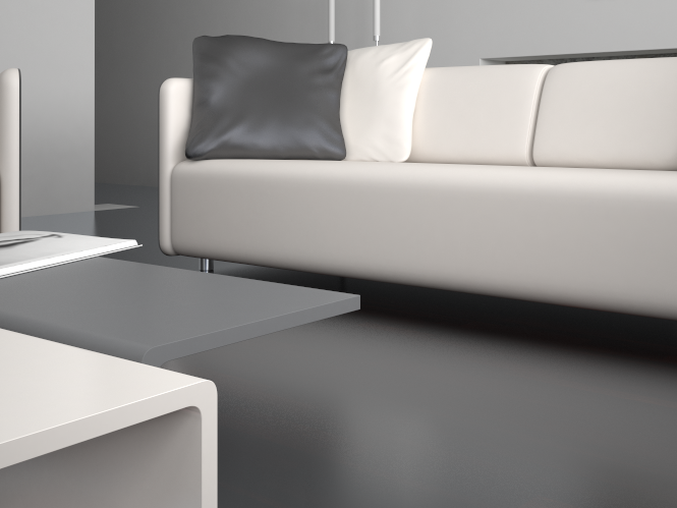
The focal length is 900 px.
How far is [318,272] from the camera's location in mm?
2696

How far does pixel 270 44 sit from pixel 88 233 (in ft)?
4.95

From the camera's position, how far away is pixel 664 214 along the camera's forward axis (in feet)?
6.55

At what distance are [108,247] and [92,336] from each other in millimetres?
526

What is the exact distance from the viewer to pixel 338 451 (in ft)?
4.74

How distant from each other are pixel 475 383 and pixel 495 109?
135cm

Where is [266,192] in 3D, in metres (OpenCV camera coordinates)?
(-0.22, -0.19, 2.76)

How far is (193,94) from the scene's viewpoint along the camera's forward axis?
3.06 metres

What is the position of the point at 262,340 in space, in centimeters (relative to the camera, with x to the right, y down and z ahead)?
(-18, 20, 215)

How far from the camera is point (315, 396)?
1.72 m

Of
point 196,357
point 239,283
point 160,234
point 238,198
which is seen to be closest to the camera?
point 239,283

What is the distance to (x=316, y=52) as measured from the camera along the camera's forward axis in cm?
315

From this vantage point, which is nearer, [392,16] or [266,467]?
[266,467]

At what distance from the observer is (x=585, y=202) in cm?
211

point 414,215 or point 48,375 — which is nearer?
point 48,375

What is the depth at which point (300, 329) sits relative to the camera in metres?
2.25

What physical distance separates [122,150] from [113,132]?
7.5 inches

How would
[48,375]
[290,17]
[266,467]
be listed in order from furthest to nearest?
[290,17], [266,467], [48,375]

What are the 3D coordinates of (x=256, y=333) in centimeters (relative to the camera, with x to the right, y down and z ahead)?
(-8, 7, 89)

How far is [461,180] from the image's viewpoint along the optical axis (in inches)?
91.6

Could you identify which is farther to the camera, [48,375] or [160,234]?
[160,234]

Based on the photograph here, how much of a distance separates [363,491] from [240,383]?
0.57 m

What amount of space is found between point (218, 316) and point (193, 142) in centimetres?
215
